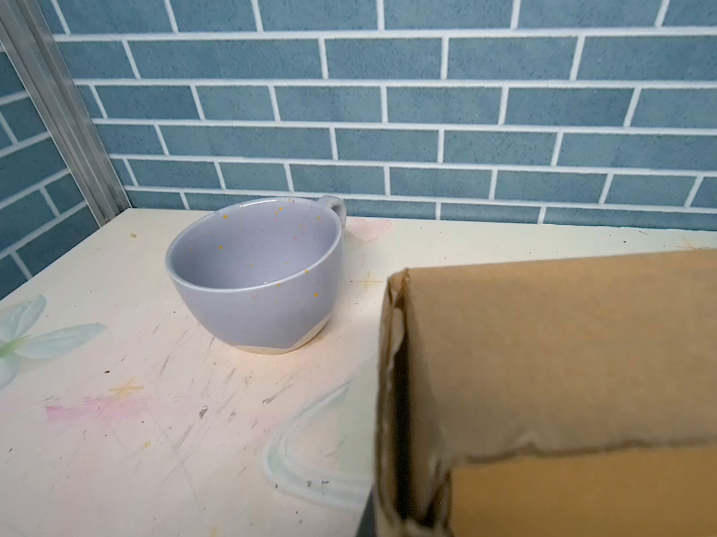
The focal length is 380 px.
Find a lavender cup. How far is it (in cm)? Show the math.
Position in the image: (255, 263)
Opposite edges: (254, 201), (259, 352)
Apparent span = √((259 - 254)² + (352 - 201)²) = 151 px
Actual span ≈ 12.2 cm
Distance = focal length · actual span / apparent span = 380 · 12.2 / 151 = 30.7 cm
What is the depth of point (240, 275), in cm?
32.9
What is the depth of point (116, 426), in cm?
25.0
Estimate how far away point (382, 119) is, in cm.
42.6
